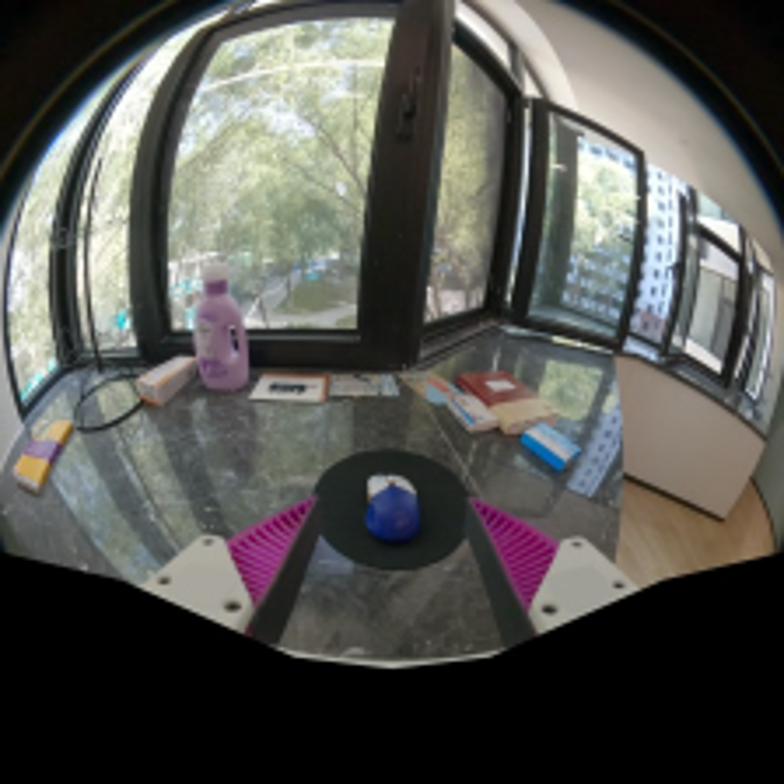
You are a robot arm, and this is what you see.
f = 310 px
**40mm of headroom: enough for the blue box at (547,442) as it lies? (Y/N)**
Y

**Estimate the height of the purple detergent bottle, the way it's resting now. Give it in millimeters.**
254mm

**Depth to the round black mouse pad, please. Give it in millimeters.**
414mm

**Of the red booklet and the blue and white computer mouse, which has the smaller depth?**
the blue and white computer mouse

